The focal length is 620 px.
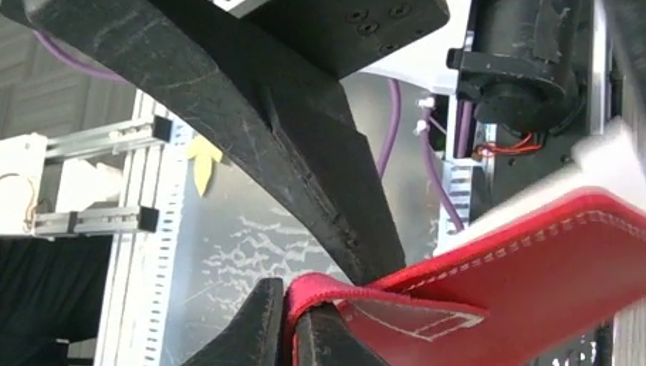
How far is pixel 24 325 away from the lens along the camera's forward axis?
3.198ft

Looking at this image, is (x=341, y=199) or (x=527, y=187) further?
(x=527, y=187)

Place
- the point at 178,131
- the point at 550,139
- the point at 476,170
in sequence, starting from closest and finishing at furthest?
the point at 550,139
the point at 476,170
the point at 178,131

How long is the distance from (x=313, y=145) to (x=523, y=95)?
27.3 centimetres

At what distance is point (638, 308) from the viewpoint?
42.6cm

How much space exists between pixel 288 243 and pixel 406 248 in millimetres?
134

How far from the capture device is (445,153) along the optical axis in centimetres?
53.9

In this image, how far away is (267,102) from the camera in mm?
139

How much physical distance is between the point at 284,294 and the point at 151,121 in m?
0.676

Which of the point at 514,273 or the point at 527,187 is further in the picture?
the point at 527,187

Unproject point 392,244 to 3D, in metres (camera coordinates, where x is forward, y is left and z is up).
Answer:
(0.168, -0.019, -0.017)

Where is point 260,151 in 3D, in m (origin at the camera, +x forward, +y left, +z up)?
(0.141, 0.014, 0.007)

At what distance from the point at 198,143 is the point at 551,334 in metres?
0.624

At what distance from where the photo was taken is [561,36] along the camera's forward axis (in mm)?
386

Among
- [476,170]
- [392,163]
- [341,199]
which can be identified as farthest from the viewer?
[392,163]

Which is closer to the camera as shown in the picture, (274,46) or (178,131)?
(274,46)

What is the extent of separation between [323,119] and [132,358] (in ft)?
2.106

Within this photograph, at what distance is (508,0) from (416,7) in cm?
25.0

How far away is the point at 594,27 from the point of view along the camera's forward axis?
49.1 cm

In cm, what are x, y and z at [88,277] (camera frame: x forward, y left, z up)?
(101.2, 39.5, -15.9)

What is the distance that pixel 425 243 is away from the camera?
53.1 cm

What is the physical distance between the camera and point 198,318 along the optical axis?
67.1 cm

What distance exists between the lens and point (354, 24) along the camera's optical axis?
6.42 inches
